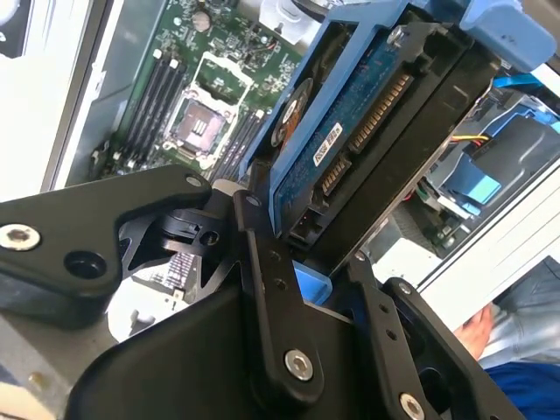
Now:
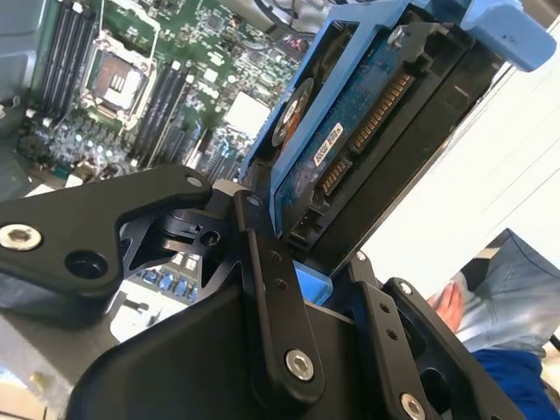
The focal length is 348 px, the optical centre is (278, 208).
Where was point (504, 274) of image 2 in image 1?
[529, 288]
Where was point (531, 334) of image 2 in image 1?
[557, 347]
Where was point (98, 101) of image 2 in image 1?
[179, 143]
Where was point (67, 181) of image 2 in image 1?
hidden
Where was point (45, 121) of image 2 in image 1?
[130, 162]
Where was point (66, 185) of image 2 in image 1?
hidden
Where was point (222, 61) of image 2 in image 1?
hidden
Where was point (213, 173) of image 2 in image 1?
hidden
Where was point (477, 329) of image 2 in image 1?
[505, 342]
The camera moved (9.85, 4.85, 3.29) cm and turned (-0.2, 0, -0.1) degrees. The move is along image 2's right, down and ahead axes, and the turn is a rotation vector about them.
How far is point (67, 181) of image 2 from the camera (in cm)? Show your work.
Same point in image 1: hidden, so can't triangulate
Depth ≈ 48.4 cm
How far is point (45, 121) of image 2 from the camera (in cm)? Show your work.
Same point in image 1: (130, 162)
Lens distortion: small
Corrected for the turn = (130, 162) rotated by (0.2, 0, 0.1) degrees = (130, 161)
Shift in x = 130 − 45 = 85 px
Pixels from centre = 130 − 278 = -148 px
Depth = (focal length × move right − pixels from centre × move ahead) ÷ shift = (348 × 9.85 − (-148) × 3.29) ÷ 85 = (3427.8 − (-486.92)) ÷ 85 = 3914.72 ÷ 85 = 46.1 cm
